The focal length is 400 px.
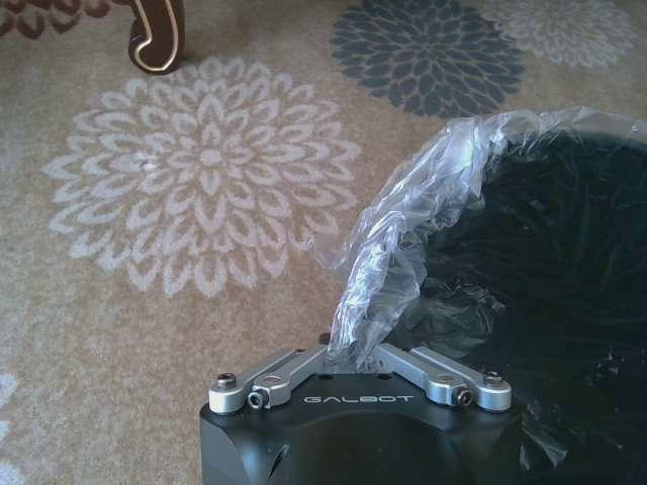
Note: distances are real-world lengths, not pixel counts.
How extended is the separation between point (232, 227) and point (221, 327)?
0.139 metres

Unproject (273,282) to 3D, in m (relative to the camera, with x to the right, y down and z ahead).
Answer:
(-0.066, 0.044, 0.508)

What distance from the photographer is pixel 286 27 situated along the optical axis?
748mm

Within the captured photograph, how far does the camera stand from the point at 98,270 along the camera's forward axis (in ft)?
1.621

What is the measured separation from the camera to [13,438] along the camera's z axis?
0.403 m

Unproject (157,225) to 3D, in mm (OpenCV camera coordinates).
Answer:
(-225, -30, 530)

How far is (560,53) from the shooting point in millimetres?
790

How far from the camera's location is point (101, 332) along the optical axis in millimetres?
459

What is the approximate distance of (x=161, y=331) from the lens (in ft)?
1.529

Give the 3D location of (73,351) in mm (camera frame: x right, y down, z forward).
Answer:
(-286, 117, 447)

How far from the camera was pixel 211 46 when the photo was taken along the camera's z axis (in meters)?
0.704

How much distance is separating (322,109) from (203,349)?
16.65 inches

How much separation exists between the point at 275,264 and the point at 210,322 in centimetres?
10.9

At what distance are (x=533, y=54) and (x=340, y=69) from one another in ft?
1.307

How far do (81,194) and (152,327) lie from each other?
0.226 meters

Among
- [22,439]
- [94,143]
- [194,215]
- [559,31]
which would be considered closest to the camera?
[22,439]

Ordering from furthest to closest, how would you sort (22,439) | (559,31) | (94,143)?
(559,31) → (94,143) → (22,439)

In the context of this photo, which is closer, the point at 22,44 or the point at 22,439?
the point at 22,439

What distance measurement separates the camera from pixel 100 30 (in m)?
0.697

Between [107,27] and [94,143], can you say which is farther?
[107,27]

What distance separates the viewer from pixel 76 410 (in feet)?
1.376

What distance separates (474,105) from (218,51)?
46.3cm

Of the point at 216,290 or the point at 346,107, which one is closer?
the point at 216,290
